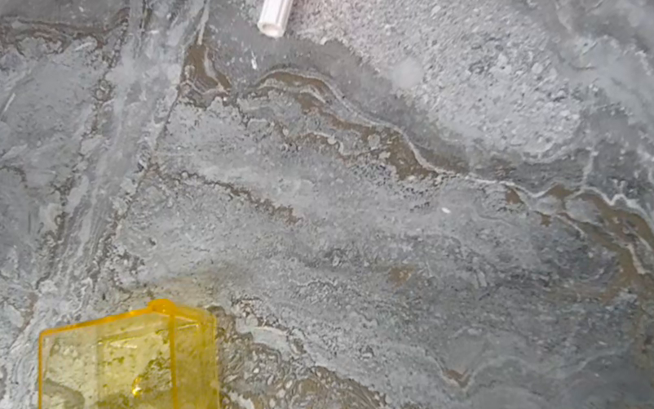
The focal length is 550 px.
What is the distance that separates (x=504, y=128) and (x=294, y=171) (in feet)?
0.264

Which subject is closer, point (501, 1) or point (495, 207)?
point (495, 207)

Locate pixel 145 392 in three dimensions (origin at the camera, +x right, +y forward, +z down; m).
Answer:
(-0.073, 0.210, 0.070)

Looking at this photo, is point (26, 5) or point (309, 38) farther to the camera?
point (26, 5)

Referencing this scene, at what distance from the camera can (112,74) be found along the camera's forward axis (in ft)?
0.856

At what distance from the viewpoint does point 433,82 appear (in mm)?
220

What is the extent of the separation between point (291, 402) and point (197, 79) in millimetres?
137

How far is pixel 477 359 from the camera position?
0.185m

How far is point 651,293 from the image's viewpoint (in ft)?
0.588

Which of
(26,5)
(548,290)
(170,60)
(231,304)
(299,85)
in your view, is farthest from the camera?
(26,5)

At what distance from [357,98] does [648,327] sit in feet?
0.420

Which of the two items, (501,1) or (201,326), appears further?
(501,1)

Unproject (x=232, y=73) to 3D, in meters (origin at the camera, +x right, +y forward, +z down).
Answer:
(-0.042, 0.244, -0.052)

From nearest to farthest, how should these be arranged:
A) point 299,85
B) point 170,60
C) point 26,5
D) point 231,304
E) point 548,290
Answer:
1. point 548,290
2. point 231,304
3. point 299,85
4. point 170,60
5. point 26,5

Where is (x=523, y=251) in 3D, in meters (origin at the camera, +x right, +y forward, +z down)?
(0.067, 0.193, 0.016)

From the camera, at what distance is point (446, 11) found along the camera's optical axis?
22.7 centimetres

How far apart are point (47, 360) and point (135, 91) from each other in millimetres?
118

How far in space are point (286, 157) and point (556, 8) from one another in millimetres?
113

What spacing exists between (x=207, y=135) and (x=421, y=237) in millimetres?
101

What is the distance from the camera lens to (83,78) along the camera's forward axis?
0.264 m

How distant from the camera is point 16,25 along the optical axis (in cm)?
28.6

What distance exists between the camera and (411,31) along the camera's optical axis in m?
0.229

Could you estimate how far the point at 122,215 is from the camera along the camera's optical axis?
237 millimetres
